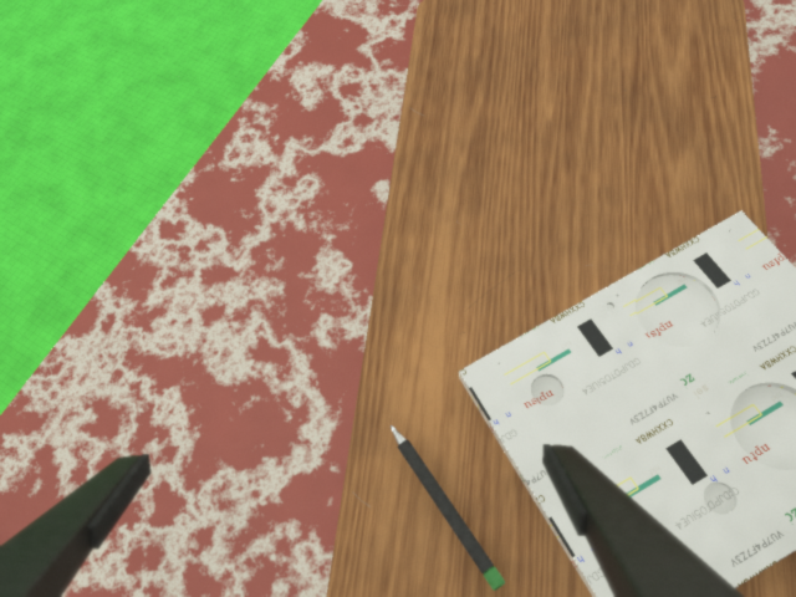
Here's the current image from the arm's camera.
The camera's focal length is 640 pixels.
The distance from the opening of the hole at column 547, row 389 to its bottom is 0.2 inches.
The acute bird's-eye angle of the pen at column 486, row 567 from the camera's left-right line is 56°.
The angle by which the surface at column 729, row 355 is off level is 0°.
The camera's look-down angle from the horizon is 66°.
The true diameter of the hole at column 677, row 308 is 2.0 inches.
